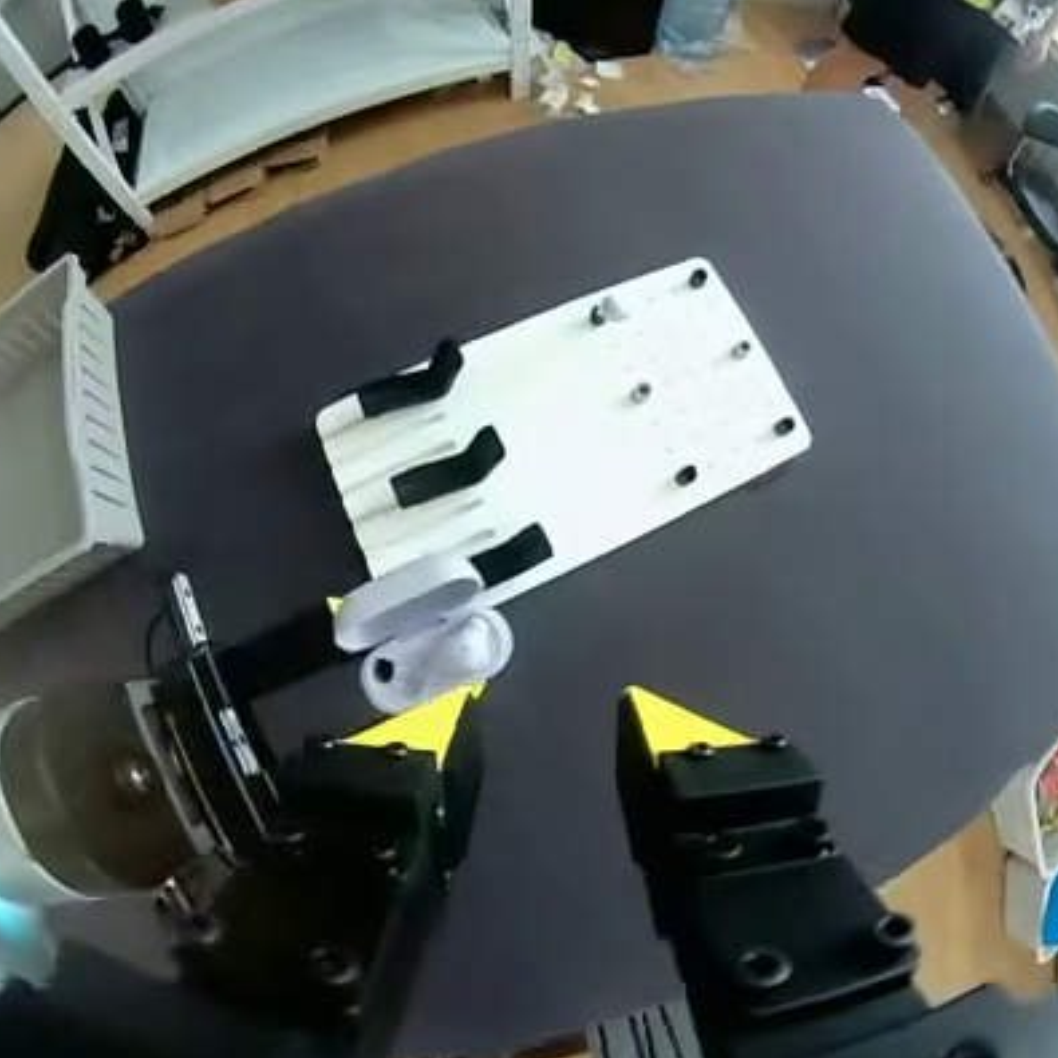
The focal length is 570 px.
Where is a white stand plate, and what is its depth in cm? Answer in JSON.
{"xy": [595, 456], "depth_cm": 34.9}
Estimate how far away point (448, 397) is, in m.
0.349
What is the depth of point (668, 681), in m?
0.331
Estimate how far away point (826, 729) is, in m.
0.331
